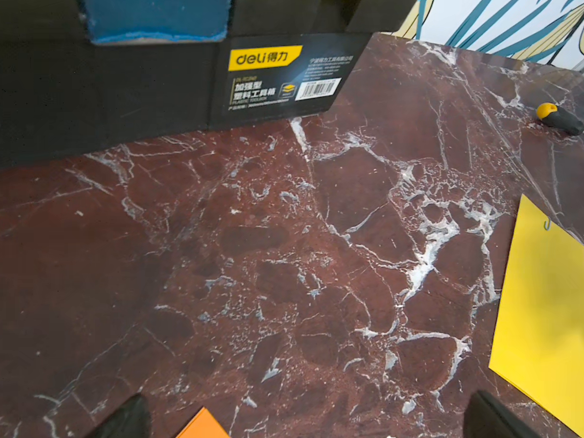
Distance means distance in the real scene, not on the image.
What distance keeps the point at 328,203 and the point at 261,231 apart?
68mm

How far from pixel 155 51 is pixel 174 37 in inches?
0.76

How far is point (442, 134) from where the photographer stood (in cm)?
38.0

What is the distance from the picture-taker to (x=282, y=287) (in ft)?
0.791

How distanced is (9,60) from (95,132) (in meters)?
0.069

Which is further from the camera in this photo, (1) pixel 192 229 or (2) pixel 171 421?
(1) pixel 192 229

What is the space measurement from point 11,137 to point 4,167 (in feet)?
0.103

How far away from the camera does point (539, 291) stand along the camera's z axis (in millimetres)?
322

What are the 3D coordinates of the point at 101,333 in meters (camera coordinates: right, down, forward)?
(-0.112, 0.064, 0.197)

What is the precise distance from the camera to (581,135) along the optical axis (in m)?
0.496

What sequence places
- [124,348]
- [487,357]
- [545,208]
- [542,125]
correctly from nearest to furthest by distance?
1. [124,348]
2. [487,357]
3. [545,208]
4. [542,125]

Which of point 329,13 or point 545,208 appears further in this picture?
point 545,208

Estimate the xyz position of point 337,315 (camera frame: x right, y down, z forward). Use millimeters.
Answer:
(35, 70, 245)

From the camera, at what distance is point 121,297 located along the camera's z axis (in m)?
0.207

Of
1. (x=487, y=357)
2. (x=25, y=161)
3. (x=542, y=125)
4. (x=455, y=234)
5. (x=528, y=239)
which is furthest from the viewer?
(x=542, y=125)

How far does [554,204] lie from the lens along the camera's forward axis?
0.394 m

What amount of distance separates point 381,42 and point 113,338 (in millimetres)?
424

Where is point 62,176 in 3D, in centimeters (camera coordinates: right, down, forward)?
(-15.4, -2.7, 22.8)

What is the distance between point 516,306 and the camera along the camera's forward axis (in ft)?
0.997

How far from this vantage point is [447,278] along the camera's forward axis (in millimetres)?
292

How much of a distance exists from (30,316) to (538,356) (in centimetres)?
39.6

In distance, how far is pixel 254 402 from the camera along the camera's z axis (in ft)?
0.670

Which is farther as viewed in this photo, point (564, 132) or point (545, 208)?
point (564, 132)
